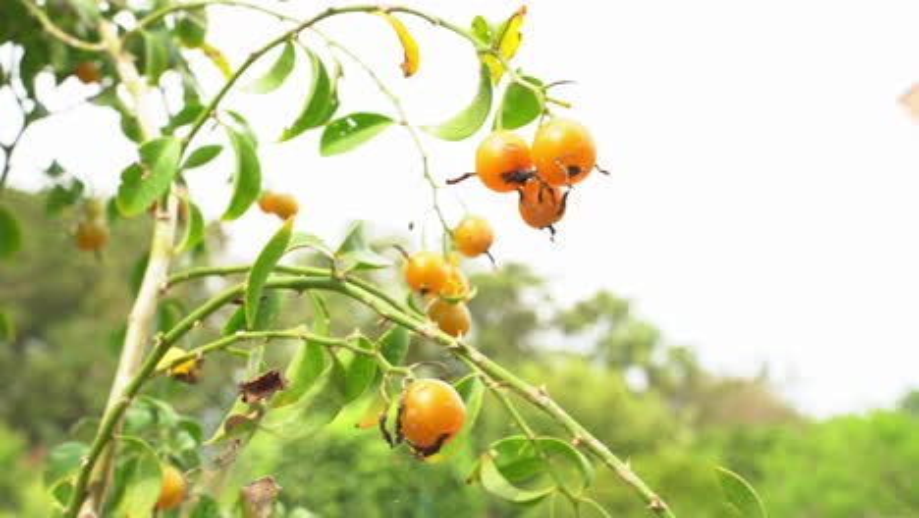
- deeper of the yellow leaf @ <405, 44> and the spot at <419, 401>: yellow leaf @ <405, 44>
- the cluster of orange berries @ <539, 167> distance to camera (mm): 420
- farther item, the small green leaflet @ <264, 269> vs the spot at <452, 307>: spot at <452, 307>
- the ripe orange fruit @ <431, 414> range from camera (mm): 418
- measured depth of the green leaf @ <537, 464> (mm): 473
